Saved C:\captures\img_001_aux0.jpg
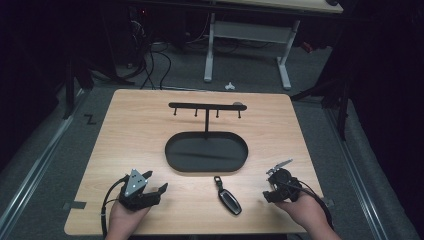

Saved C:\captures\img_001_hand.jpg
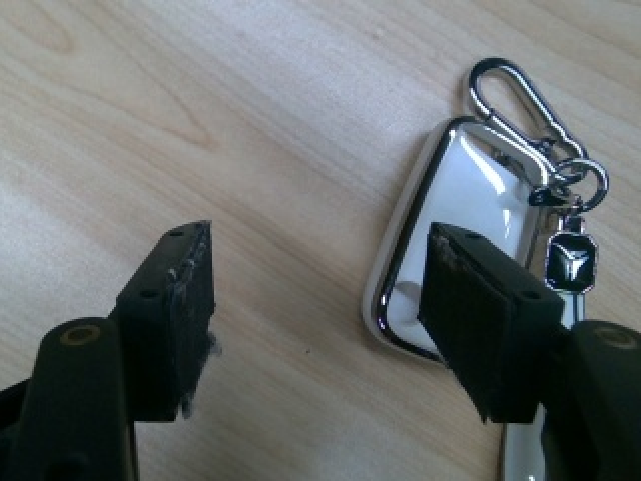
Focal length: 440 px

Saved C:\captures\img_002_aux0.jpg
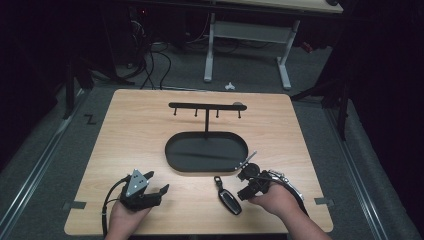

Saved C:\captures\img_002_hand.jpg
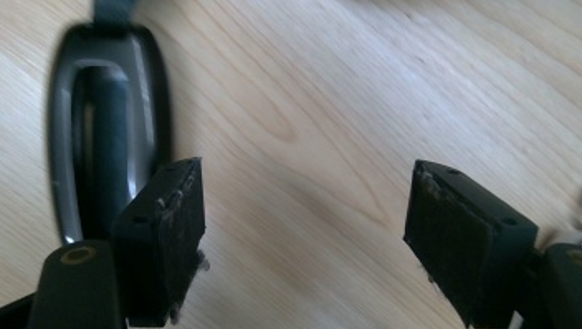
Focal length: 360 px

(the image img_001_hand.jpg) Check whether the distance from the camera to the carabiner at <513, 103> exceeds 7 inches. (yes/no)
No
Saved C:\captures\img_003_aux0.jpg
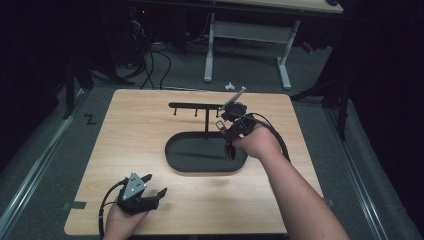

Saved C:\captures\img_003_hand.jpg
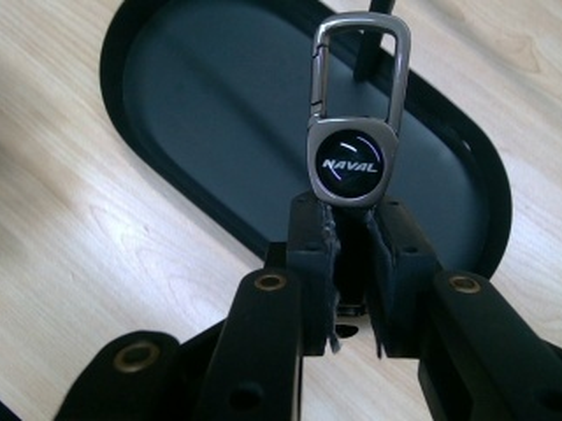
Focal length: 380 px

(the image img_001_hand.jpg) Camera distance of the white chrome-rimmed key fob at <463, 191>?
I'd say 5.0 inches.
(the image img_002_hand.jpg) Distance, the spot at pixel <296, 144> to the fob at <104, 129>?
Roughly 2.5 inches.
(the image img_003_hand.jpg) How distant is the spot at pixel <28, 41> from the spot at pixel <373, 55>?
It's about 9.8 inches.
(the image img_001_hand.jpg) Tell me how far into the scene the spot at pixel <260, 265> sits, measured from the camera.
Looks like 5.1 inches.
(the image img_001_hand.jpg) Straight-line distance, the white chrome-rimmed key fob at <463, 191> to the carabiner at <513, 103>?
Somewhere around 1.5 inches.
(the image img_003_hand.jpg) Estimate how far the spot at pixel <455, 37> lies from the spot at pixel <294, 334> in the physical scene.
Roughly 11.3 inches in a straight line.
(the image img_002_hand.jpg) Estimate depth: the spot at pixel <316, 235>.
5.3 inches, roughly.
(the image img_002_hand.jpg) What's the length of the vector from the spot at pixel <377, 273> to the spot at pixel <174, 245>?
About 3.6 inches, straight-line.
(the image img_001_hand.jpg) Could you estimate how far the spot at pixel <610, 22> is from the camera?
It's 5.8 inches away.
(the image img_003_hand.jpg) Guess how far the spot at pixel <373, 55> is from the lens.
Maybe 9.8 inches.
